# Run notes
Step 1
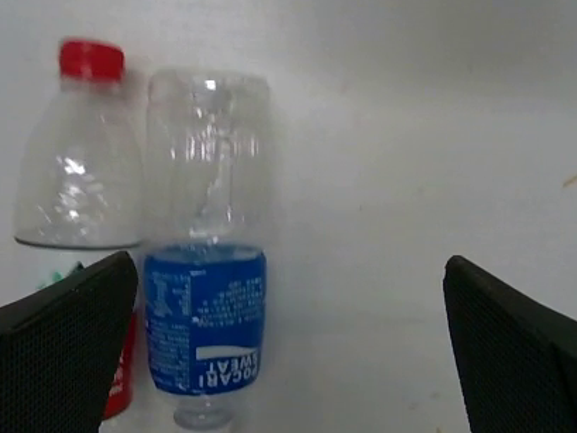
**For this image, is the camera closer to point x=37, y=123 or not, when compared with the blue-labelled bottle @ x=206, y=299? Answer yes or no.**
no

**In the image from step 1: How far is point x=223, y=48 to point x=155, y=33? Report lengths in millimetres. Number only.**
39

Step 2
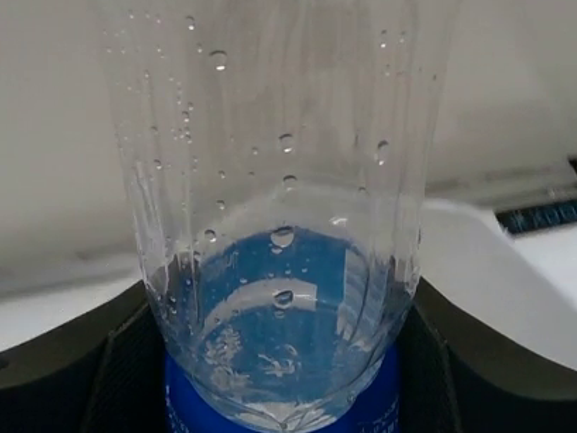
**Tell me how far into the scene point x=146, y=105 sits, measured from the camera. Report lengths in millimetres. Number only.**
347

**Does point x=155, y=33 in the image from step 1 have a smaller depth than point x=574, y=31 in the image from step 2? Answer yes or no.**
yes

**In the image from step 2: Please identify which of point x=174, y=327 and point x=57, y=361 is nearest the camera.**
point x=57, y=361

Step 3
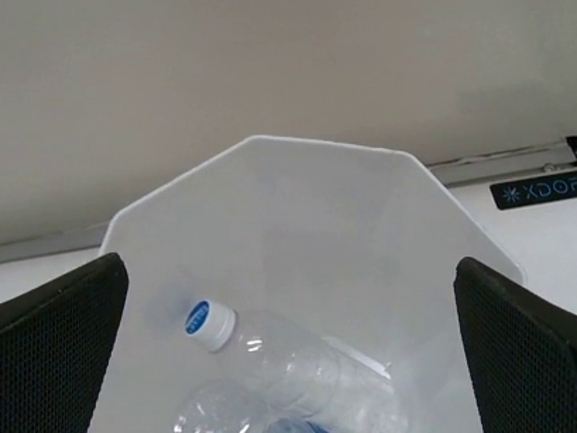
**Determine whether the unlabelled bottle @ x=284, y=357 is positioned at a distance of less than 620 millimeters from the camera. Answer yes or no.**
yes

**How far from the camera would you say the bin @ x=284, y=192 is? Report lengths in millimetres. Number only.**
337

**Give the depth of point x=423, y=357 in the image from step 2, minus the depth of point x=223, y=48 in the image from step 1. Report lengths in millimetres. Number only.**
-226

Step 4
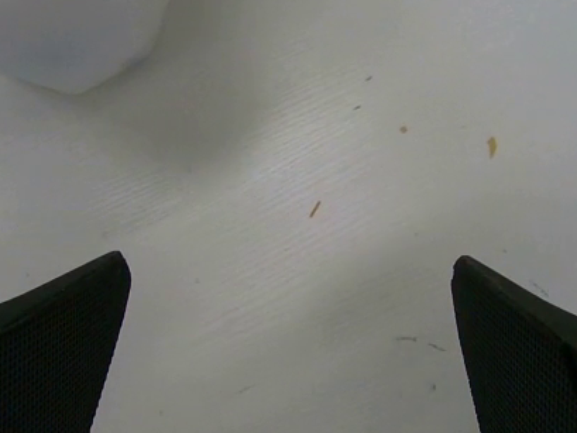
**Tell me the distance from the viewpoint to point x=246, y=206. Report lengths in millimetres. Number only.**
391

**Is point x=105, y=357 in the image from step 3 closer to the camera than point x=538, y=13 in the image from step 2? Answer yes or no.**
yes

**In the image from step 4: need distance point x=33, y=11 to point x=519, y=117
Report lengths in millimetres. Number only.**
302

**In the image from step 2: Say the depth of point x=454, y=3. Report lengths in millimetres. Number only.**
343

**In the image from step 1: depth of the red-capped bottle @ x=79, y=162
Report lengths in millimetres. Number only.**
289

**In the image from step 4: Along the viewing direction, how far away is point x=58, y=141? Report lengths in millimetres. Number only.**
416

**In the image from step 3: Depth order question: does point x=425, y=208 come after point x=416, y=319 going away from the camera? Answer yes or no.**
no

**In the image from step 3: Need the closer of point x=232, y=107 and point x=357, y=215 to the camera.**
point x=357, y=215

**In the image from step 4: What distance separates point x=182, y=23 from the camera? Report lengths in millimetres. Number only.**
408

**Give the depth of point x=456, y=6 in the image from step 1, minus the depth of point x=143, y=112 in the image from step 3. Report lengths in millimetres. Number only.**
-155

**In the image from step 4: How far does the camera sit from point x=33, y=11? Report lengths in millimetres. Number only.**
285

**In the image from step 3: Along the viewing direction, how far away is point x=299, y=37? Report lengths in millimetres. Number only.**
430

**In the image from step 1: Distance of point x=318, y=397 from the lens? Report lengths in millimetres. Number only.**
345

